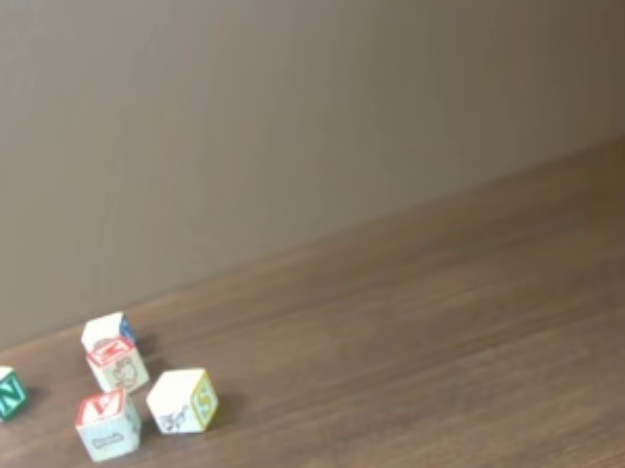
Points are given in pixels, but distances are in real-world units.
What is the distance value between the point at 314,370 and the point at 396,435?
9.4 cm

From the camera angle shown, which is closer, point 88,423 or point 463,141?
point 88,423

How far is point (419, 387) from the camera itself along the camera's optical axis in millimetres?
414

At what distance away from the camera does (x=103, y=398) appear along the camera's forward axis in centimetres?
44.0

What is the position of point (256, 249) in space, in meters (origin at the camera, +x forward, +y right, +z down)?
(0.644, -0.053, 0.015)

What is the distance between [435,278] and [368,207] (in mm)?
146

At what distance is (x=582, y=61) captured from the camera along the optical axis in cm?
65.0

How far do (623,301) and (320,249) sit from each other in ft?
0.907

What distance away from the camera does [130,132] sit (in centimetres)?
58.1

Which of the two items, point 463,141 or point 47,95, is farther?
point 463,141

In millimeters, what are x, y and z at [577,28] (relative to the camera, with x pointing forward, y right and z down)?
(637, 248, -192)

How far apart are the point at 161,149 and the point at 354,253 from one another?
192 millimetres

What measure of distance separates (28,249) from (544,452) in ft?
1.507

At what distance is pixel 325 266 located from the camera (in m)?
0.599

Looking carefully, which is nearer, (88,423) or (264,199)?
(88,423)

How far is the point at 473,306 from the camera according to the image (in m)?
0.481

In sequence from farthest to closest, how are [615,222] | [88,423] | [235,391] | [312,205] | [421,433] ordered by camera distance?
[312,205]
[615,222]
[235,391]
[88,423]
[421,433]

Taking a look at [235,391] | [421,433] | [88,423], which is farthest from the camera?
[235,391]

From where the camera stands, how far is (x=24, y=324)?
62.0cm

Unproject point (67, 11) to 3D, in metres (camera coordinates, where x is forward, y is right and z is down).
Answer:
(0.537, -0.193, -0.175)

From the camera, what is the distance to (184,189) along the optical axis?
23.97 inches

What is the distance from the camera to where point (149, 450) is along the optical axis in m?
0.427

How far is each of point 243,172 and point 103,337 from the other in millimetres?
191
